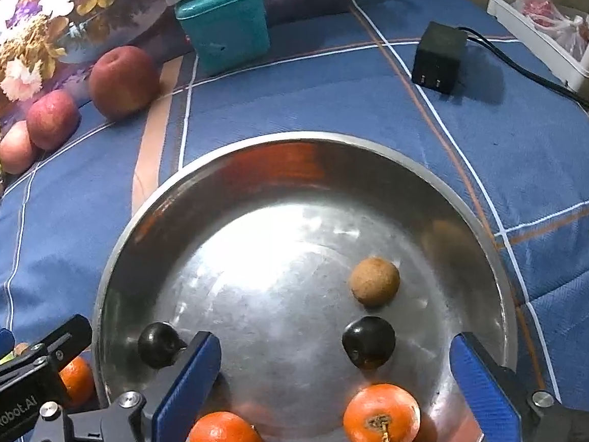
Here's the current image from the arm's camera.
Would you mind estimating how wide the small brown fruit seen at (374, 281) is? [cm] It's about 2.6cm across.
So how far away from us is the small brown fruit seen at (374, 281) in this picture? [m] 0.151m, roughly.
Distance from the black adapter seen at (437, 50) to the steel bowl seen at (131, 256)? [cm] Roughly 26.0cm.
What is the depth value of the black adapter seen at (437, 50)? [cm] 19.6cm, roughly.
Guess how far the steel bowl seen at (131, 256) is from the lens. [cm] Maybe 16.1cm.
